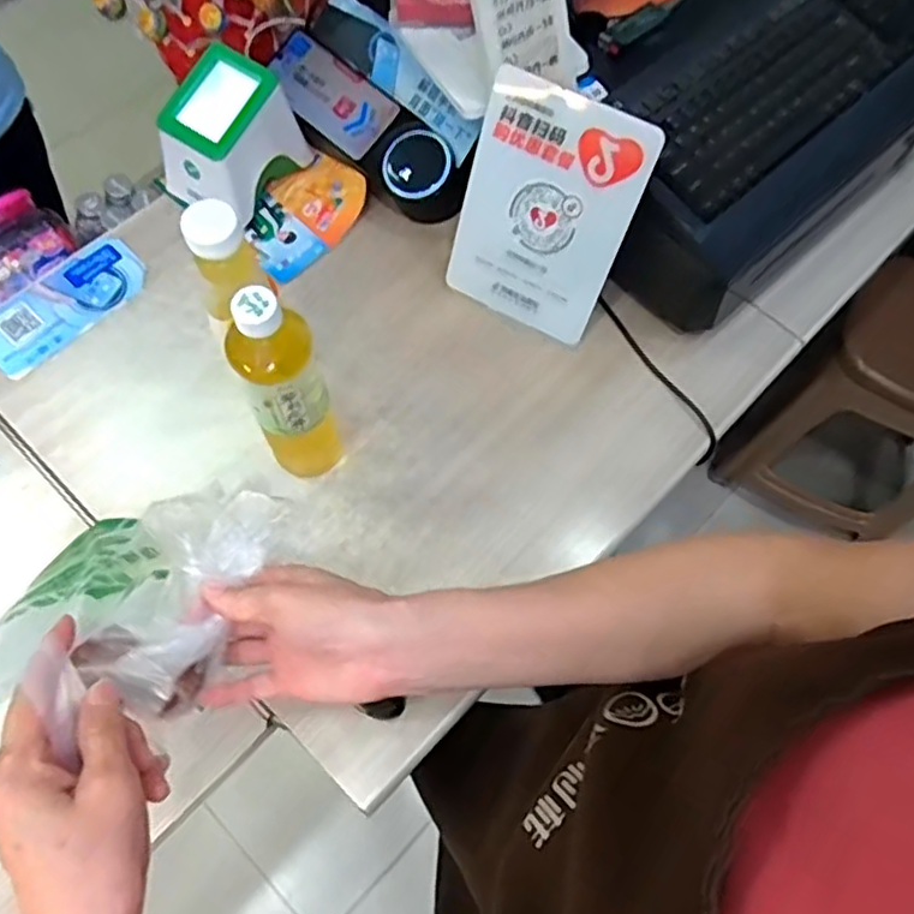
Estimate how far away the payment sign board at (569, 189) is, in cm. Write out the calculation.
Endpoints: (587, 97), (495, 312)
Physical size ≈ 20.7 cm
Size in the image = √((587 − 495)² + (312 − 97)²) = 234 px
Focal length ≈ 730 px
Distance from the camera = focal length × physical size ÷ size in the image = 730 × 20.7 ÷ 234 = 64.6 cm
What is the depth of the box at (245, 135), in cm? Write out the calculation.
Endpoints: (268, 68), (170, 194)
Physical size ≈ 15.8 cm
Size in the image = √((268 − 170)² + (194 − 68)²) = 160 px
Distance from the camera = focal length × physical size ÷ size in the image = 730 × 15.8 ÷ 160 = 72.1 cm
